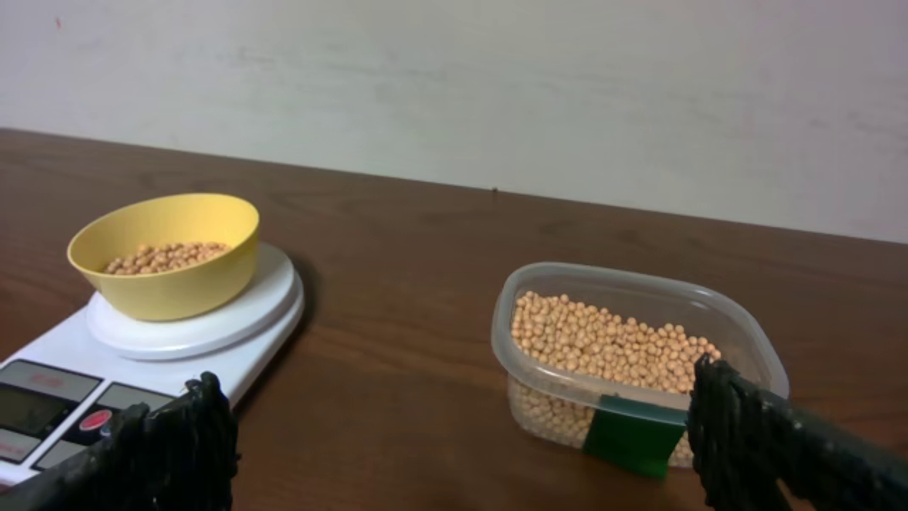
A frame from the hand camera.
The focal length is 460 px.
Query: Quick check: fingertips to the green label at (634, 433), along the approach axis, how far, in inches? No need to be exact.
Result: 5 inches.
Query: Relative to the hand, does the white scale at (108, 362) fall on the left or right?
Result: Left.
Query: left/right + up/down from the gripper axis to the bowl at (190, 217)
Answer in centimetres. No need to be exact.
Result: Left 21 centimetres, down 5 centimetres.
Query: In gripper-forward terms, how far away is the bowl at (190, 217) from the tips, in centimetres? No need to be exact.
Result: 27 centimetres.
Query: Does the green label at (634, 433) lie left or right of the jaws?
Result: Right.
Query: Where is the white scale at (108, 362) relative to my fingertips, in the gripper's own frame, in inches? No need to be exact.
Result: Left 9 inches, down 5 inches, forward 6 inches.
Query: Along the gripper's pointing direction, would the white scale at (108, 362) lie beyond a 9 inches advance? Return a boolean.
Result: False
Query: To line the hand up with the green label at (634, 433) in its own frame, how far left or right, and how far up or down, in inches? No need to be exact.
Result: Right 4 inches, down 5 inches.
